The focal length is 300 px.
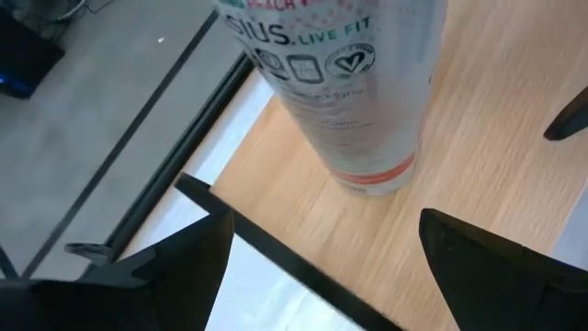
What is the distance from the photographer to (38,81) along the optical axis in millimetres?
2099

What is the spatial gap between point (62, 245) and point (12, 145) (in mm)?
966

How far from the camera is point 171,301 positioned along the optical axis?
0.065 meters

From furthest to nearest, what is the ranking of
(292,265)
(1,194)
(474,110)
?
1. (1,194)
2. (474,110)
3. (292,265)

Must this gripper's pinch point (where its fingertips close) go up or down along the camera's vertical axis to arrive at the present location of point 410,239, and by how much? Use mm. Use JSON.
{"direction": "down", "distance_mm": 21}

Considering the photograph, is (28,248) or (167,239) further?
(28,248)

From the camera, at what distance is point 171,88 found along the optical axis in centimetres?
170.7

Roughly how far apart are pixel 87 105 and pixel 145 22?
2.192 ft

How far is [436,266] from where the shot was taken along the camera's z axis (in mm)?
94

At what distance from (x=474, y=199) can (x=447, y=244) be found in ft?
0.301

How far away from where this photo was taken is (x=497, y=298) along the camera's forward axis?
2.74 inches

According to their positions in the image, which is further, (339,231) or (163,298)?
(339,231)

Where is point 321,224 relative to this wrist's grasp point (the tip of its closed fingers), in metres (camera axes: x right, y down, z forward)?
(0.005, 0.016, 0.076)

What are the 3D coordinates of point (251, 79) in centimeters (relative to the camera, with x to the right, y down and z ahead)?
(-6.7, -13.0, 43.6)

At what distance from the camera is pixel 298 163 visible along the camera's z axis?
20.4 cm

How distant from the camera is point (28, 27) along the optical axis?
208.4 centimetres

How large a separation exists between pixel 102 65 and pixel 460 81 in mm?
2360

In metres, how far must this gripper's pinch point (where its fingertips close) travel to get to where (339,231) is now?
0.075

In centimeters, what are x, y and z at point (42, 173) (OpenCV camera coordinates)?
(-155.9, 3.1, 180.5)

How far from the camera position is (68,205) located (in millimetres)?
1653

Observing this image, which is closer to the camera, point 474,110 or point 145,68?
point 474,110

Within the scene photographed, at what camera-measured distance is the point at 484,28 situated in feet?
0.632

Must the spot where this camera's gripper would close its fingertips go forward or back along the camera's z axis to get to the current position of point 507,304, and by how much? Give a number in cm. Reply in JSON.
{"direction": "back", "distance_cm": 4.3}

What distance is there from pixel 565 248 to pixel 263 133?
0.283 metres

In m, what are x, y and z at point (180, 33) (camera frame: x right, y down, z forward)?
(-0.725, -0.841, 1.843)

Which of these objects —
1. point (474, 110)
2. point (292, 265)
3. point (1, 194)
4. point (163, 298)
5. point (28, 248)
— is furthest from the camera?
point (1, 194)

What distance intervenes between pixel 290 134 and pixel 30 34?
267.9cm
